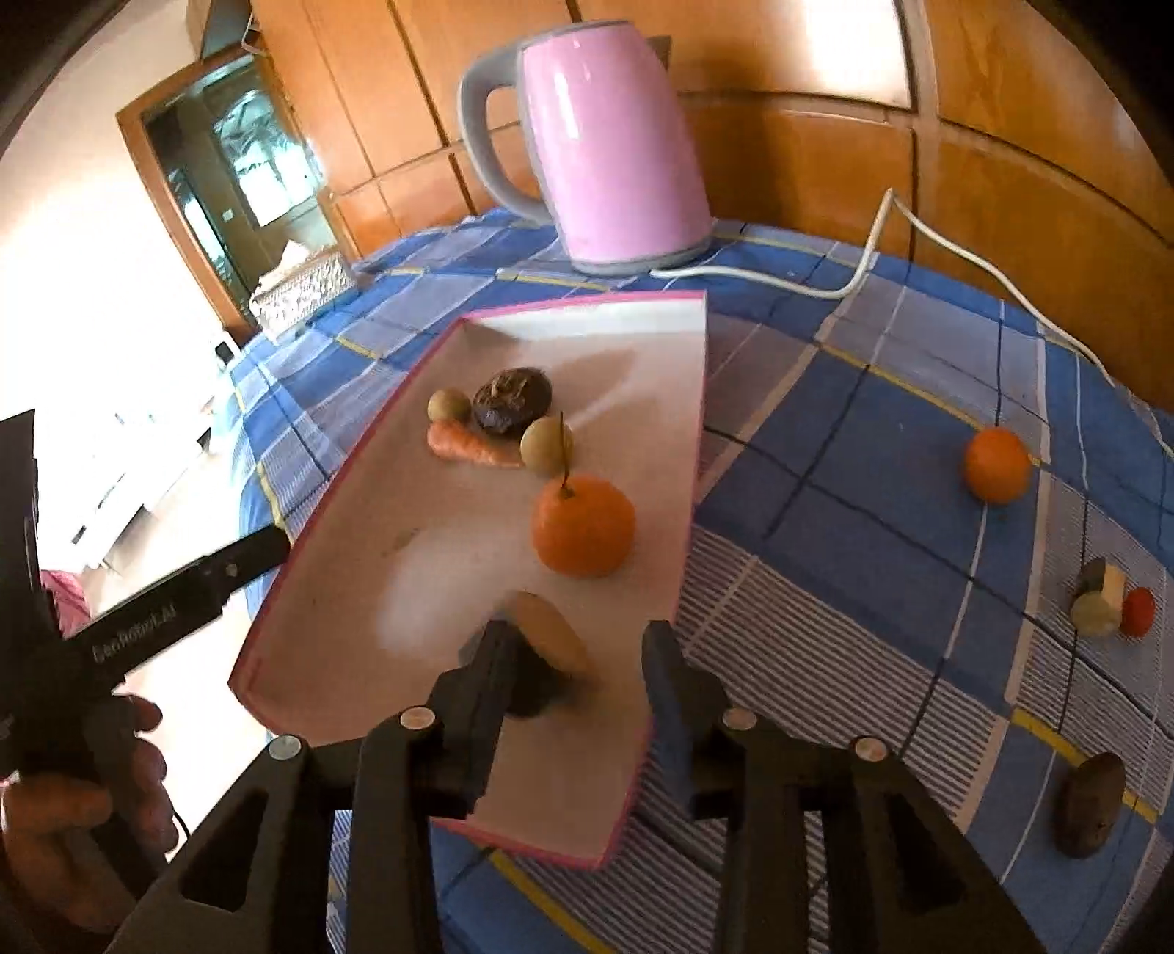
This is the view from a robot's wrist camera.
**Question:** To focus on the dark wrinkled fruit seen at x=515, y=395 instead of the orange fruit seen at x=580, y=525, should a photographer set the lens farther or nearer?
**Answer:** Farther.

**Question:** Suppose a cable pulls the orange fruit seen at x=580, y=525 and the dark wrinkled fruit seen at x=515, y=395 toward the lens at the same speed. Does the orange fruit seen at x=580, y=525 arrive first?
**Answer:** Yes.

